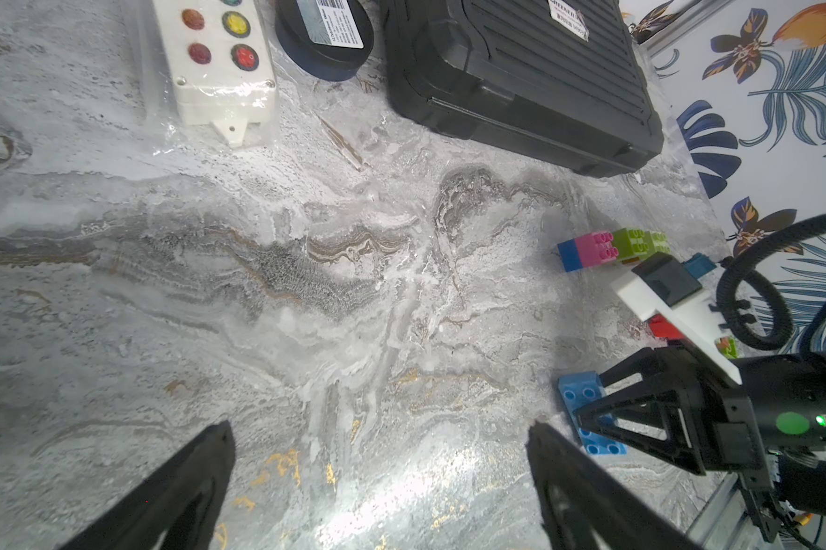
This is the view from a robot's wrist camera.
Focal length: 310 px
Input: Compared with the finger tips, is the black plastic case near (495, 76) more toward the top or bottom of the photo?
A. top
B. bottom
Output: A. top
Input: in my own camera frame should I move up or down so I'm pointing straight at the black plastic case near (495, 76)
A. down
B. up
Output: B. up
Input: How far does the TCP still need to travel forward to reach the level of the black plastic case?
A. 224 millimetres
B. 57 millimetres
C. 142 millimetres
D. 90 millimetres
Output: A. 224 millimetres
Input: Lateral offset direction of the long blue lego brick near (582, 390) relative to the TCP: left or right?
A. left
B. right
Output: B. right
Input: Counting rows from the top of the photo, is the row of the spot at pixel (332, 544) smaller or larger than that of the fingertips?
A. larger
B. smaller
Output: A. larger
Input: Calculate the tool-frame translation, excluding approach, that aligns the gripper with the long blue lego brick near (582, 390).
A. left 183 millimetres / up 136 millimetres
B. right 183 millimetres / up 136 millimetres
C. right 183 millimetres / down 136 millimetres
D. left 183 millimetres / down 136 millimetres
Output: C. right 183 millimetres / down 136 millimetres
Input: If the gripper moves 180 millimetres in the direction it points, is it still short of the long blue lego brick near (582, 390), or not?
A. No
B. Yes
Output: A. No
